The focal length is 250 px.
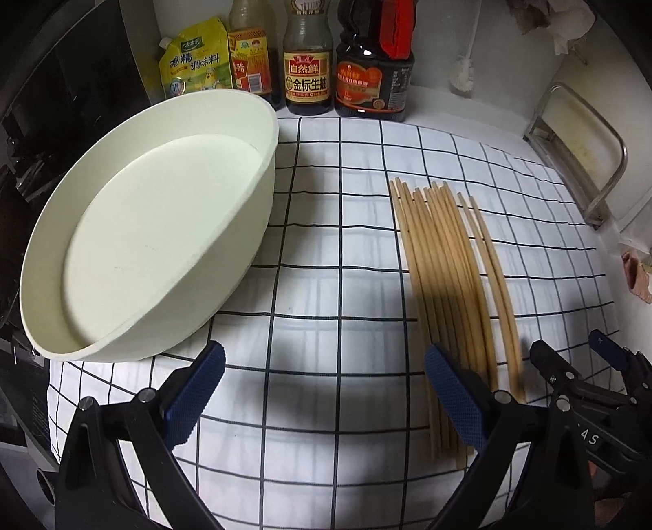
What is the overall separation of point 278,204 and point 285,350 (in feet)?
0.42

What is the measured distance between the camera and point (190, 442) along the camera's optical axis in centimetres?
12.5

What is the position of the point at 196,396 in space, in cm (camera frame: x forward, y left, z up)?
(7.6, 4.8, -4.6)

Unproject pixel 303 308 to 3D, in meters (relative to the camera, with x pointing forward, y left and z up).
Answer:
(0.174, 0.015, -0.024)

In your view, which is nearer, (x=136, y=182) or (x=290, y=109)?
(x=136, y=182)

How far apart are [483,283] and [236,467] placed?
238mm

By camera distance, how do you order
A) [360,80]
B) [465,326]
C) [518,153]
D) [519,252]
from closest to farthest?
[465,326]
[519,252]
[360,80]
[518,153]

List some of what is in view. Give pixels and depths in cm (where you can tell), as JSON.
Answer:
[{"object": "yellow seasoning pouch", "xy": [193, 65]}, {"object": "round cream tray", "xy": [147, 244], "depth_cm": 17.1}, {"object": "white checked cloth", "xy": [326, 228], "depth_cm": 20.5}]

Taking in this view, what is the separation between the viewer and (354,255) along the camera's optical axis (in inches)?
7.61

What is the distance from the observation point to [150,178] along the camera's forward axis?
8.27 inches

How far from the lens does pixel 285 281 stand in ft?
0.60

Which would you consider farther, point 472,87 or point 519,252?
point 472,87

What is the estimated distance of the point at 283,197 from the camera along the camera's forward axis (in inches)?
8.70

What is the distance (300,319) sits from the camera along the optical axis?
17.1 centimetres

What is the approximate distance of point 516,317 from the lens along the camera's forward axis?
16.9 cm

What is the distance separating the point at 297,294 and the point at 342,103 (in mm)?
261

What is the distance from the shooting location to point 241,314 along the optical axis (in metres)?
0.17

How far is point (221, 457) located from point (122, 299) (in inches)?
5.47
